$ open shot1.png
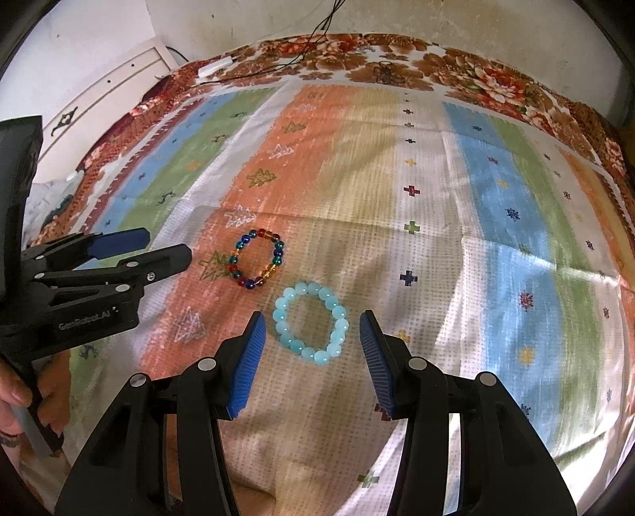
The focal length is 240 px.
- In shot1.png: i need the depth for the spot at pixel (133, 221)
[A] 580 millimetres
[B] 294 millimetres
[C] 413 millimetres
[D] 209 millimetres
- [B] 294 millimetres
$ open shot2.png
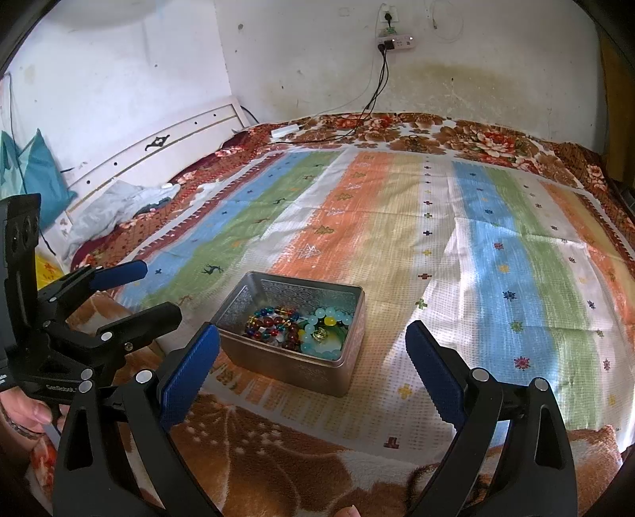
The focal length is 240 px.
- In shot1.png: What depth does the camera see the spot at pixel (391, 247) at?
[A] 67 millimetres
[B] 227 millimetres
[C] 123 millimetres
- [B] 227 millimetres
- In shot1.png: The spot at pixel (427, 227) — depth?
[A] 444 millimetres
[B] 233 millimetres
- [B] 233 millimetres
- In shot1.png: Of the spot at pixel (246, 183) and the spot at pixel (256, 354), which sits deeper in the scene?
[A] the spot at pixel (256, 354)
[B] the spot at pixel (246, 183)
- [B] the spot at pixel (246, 183)
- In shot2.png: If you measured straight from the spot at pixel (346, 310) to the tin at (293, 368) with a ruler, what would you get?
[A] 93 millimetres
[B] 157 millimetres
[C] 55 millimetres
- [A] 93 millimetres
